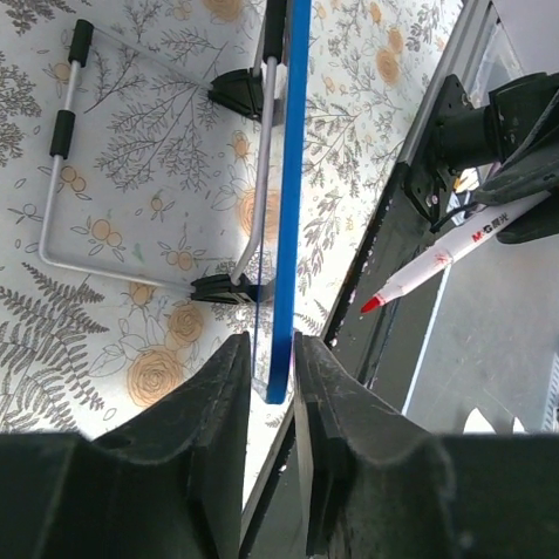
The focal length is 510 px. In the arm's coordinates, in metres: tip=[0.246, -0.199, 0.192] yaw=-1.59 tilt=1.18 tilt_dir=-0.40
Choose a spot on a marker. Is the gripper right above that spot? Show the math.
Marker: pixel (449, 249)
Where the gripper would land: (60, 353)
Gap right in the image ≈ 0.055 m
Gap up in the image ≈ 0.034 m
Image right, in the arm's axes = (cos(yaw), sin(yaw)) = (cos(-1.59), sin(-1.59)) = (-0.019, -1.000)
Image up, in the arm's axes = (-sin(yaw), cos(yaw)) = (1.000, -0.019)
Move = gap right × image right + gap up × image up = 0.055 × (-0.019, -1.000) + 0.034 × (1.000, -0.019) = (0.033, -0.056) m
Goal = tip + move = (0.246, -0.199) + (0.033, -0.056) = (0.279, -0.255) m
Length of the move = √(0.033² + (-0.056)²) = 0.065 m
Lined up (within 0.02 m)? 0.065 ≥ 0.02, so no
